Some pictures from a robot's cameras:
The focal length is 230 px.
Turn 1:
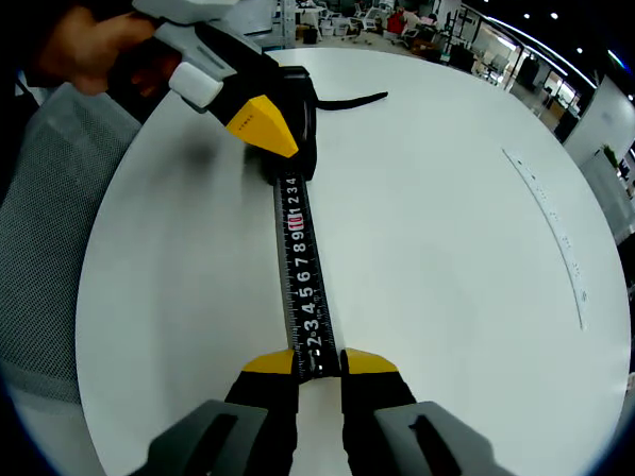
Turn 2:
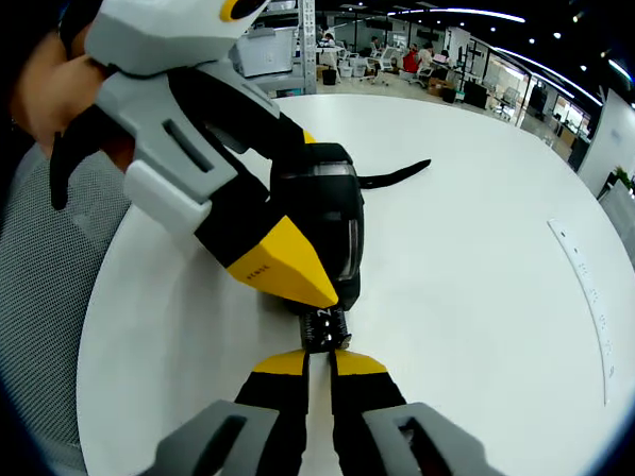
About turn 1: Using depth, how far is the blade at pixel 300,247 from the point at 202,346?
That's roughly 9.3 cm.
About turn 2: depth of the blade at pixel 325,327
It's 12.0 cm away.
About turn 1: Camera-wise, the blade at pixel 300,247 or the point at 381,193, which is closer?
The nearer one is the blade at pixel 300,247.
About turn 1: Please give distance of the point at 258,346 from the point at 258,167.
That's roughly 15.0 cm.
